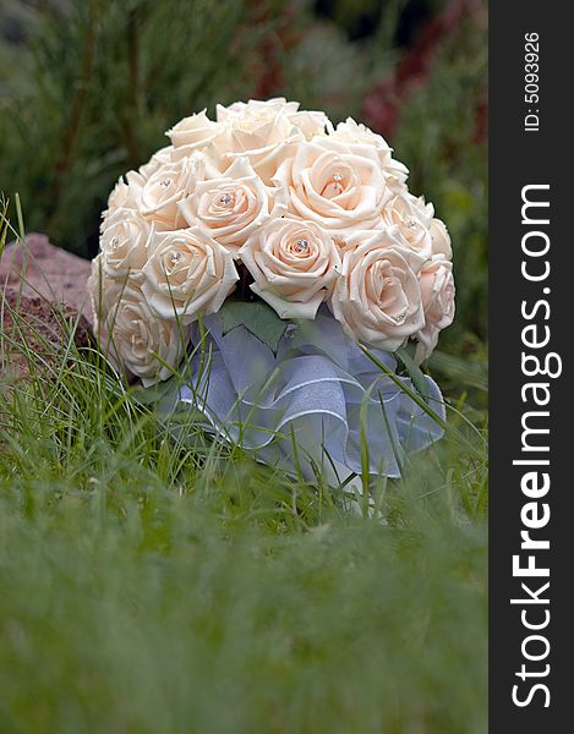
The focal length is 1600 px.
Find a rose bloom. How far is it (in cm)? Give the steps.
Position in the image: (134, 329)
Edges: (92, 263), (170, 376)
Size in pixels = sqrt((170 - 92)^2 + (376 - 263)^2) = 137 px
Actual size ≈ 9.2 cm
Depth = focal length * actual size / size in pixels = 1600 * 9.2 / 137 = 107.4 cm
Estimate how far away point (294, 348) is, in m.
1.045
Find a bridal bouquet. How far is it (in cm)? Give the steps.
Position in the image: (278, 286)
Edges: (160, 151), (417, 448)
Size in pixels = sqrt((417 - 160)^2 + (448 - 151)^2) = 393 px
Actual size ≈ 25.7 cm
Depth = focal length * actual size / size in pixels = 1600 * 25.7 / 393 = 104.6 cm
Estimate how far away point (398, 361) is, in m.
1.088
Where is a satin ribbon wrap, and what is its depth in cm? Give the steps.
Position in the image: (306, 400)
Edges: (191, 366), (441, 434)
Size in pixels = sqrt((441 - 191)^2 + (434 - 366)^2) = 259 px
Actual size ≈ 16.8 cm
Depth = focal length * actual size / size in pixels = 1600 * 16.8 / 259 = 103.8 cm
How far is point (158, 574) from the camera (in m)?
0.822
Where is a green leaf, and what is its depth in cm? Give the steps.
Position in the image: (253, 321)
Edges: (222, 307), (284, 333)
Size in pixels = sqrt((284 - 222)^2 + (333 - 307)^2) = 67 px
Actual size ≈ 4.4 cm
Depth = focal length * actual size / size in pixels = 1600 * 4.4 / 67 = 105.1 cm
